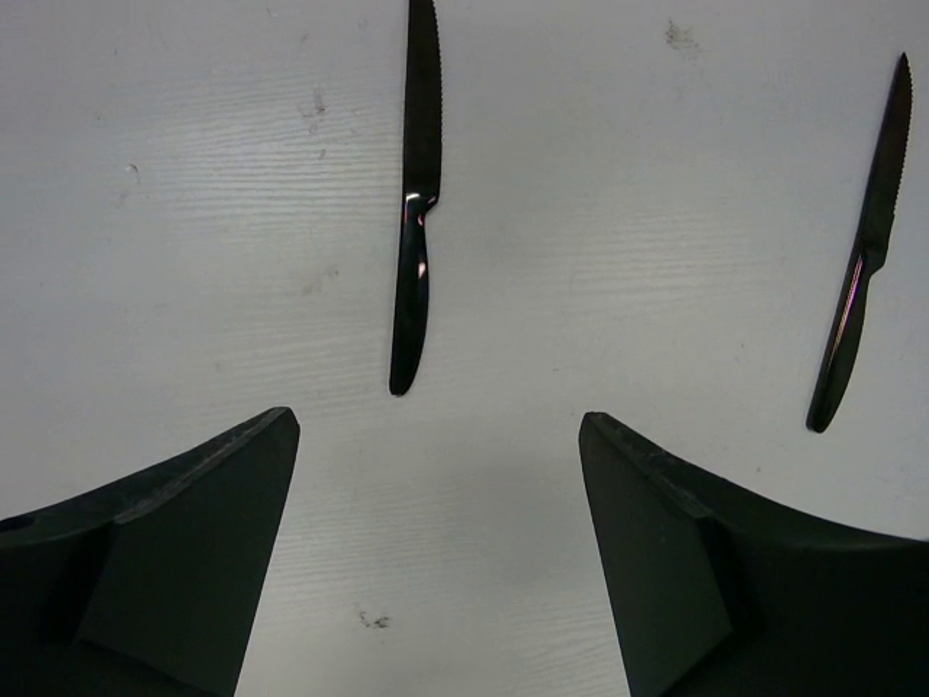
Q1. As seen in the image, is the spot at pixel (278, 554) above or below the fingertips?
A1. below

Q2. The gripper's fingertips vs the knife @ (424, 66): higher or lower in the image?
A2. lower

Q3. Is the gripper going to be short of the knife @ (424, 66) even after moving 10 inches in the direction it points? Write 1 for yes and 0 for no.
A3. 0

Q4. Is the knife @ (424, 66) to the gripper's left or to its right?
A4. left

